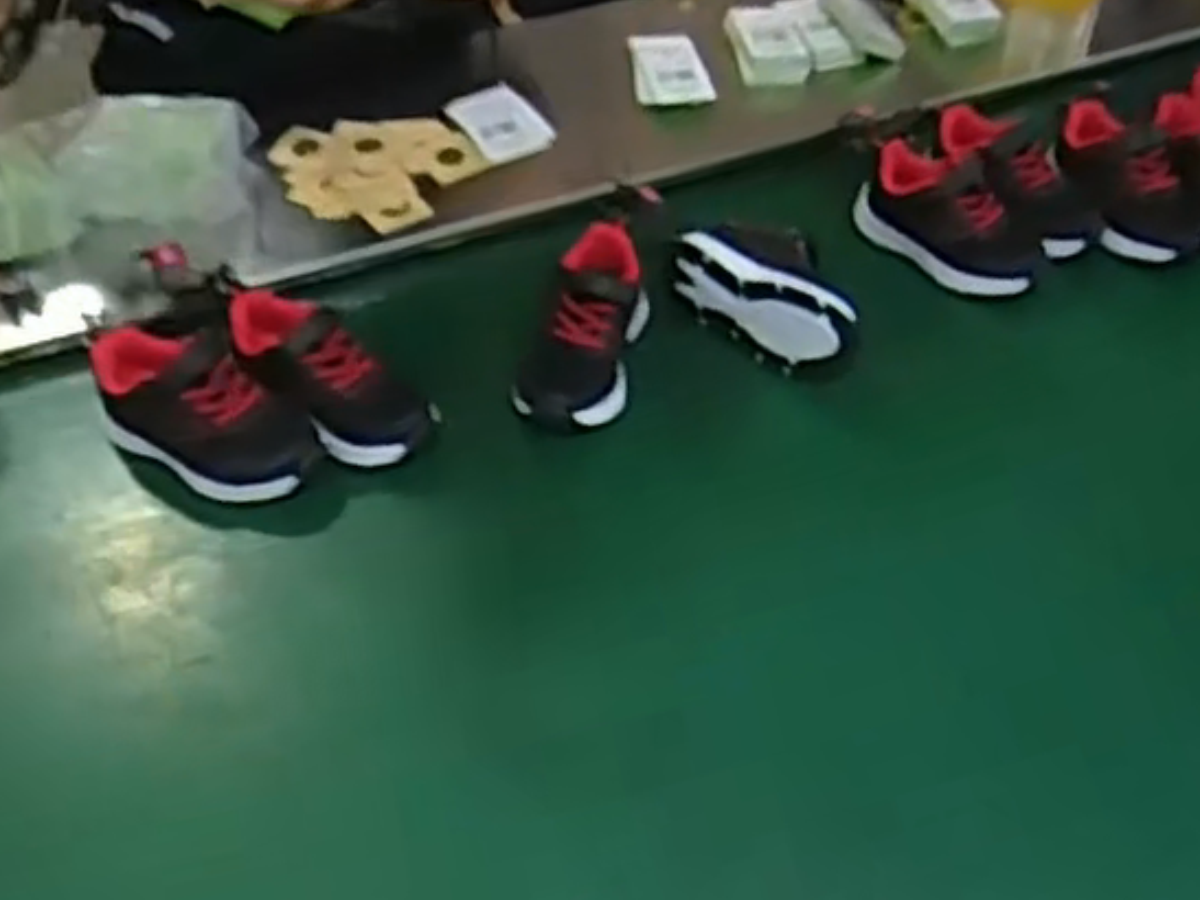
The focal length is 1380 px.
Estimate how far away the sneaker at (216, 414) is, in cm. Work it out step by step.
Edges: (90, 344), (309, 470)
Physical size across the line of sight: about 15.4 cm
Size in pixels = sqrt((309 - 90)^2 + (470 - 344)^2) = 253 px
Depth = focal length * physical size / size in pixels = 1380 * 15.4 / 253 = 84.0 cm
